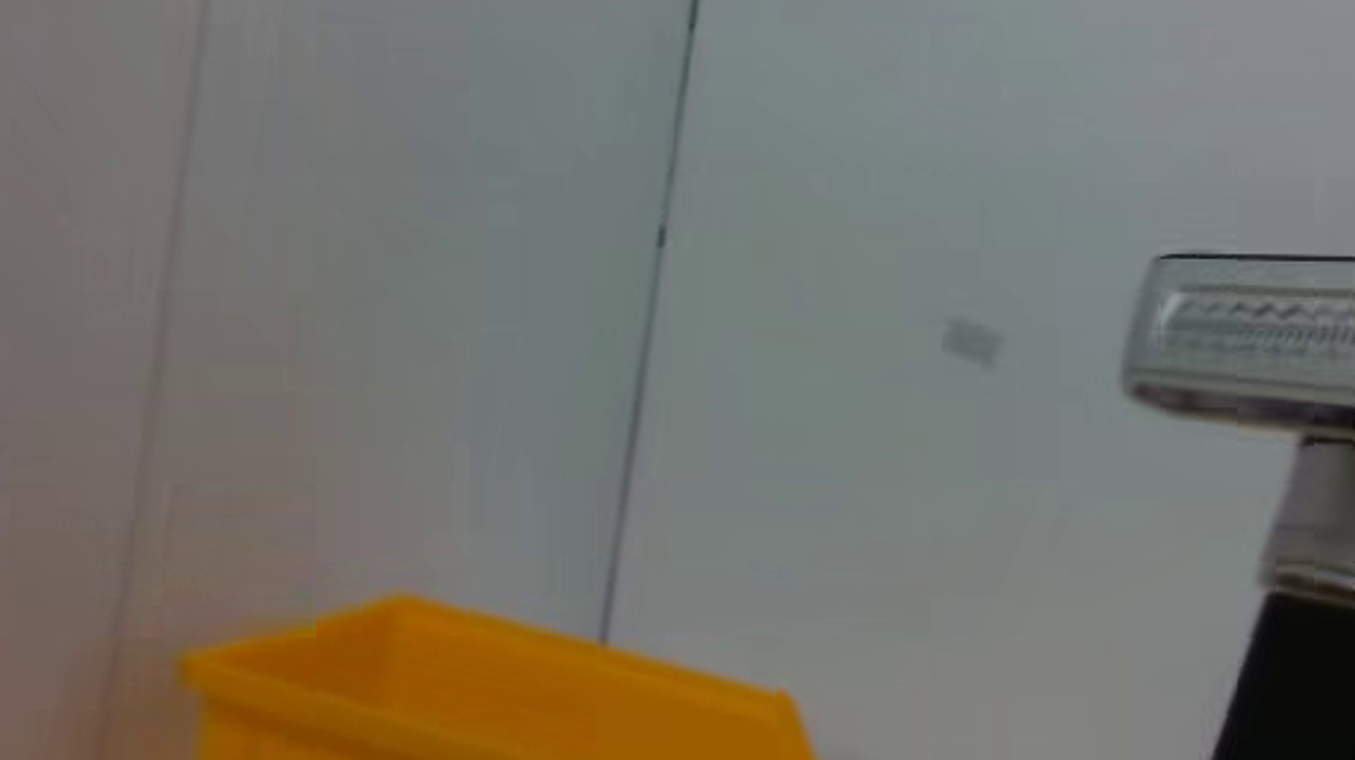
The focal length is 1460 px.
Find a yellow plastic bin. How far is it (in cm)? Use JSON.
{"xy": [401, 722], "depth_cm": 47.3}
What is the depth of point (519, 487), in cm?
80.1
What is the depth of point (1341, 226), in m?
0.740
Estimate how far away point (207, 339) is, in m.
0.576
